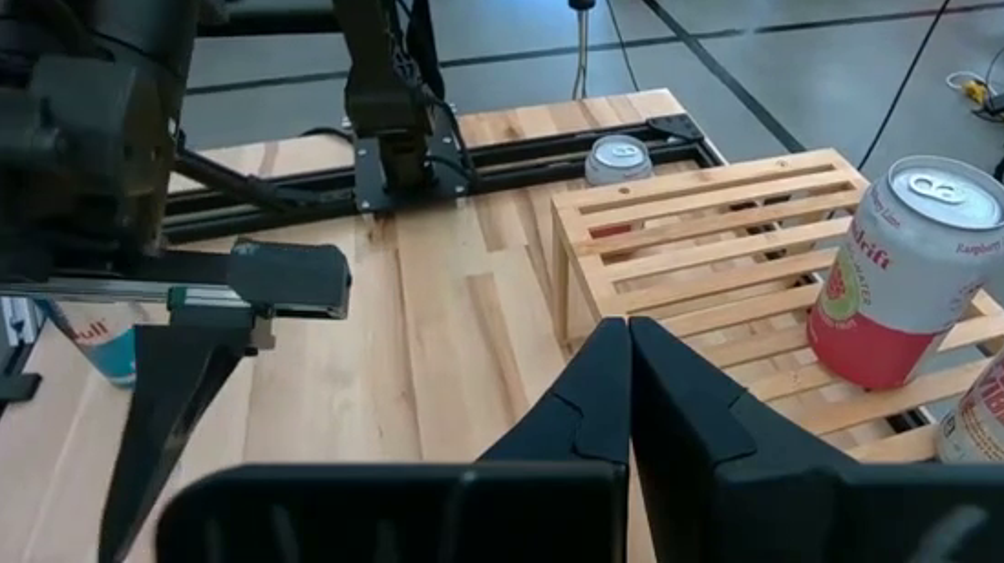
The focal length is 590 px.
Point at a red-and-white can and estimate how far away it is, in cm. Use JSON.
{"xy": [929, 236], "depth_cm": 26.4}
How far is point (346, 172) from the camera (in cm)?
72.3
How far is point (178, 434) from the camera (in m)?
0.183
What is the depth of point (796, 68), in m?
2.888
